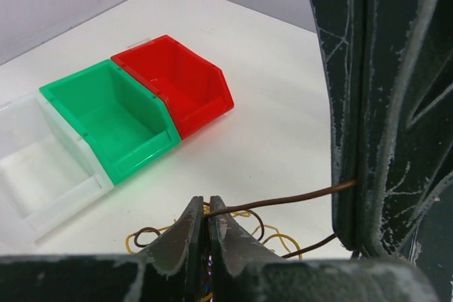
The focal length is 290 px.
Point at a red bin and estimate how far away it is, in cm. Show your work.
Location: (174, 72)
Edges: (146, 42), (214, 119)
Apparent size = √((214 − 146)² + (119 − 42)²) = 103 px
Actual size ≈ 18.3 cm
Distance from the camera = focal length × actual size ÷ apparent size = 290 × 18.3 ÷ 103 = 51.5 cm
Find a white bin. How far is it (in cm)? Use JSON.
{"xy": [38, 172], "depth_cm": 42.6}
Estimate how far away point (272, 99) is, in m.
0.558
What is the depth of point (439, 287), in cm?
36.7
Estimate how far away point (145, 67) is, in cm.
53.0
